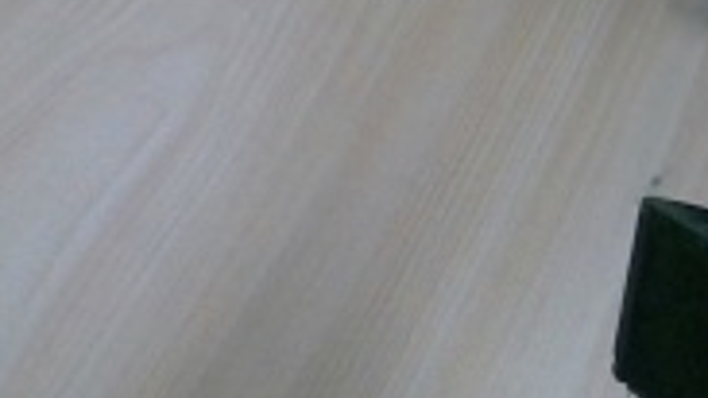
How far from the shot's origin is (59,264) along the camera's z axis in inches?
7.69

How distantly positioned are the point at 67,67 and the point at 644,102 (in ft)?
0.54

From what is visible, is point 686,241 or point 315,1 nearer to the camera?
point 686,241

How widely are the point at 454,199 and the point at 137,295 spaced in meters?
0.09

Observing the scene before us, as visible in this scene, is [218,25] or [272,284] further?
[218,25]

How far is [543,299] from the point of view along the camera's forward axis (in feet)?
0.72

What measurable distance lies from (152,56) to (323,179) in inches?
2.32

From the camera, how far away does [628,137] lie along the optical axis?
250mm

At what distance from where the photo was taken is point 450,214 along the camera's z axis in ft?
0.74

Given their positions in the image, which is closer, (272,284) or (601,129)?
(272,284)

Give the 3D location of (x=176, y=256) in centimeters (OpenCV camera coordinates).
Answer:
(-4.4, 1.4, 20.3)

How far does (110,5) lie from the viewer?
23.3 centimetres

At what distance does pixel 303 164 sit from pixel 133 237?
0.05m

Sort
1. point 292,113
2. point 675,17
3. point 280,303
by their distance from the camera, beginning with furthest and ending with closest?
point 675,17, point 292,113, point 280,303

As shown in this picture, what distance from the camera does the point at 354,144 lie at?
22.9 cm

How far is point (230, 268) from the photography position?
20.5 centimetres

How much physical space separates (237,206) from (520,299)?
2.93 inches

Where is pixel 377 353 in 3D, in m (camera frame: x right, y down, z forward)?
(0.005, 0.037, 0.204)

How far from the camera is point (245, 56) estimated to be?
23.5 centimetres

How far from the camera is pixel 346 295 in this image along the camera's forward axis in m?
0.21

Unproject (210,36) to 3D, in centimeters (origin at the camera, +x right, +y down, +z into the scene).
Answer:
(-4.1, -4.6, 23.5)

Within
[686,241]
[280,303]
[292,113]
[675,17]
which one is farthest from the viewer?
[675,17]

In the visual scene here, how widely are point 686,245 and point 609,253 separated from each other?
14.3 cm
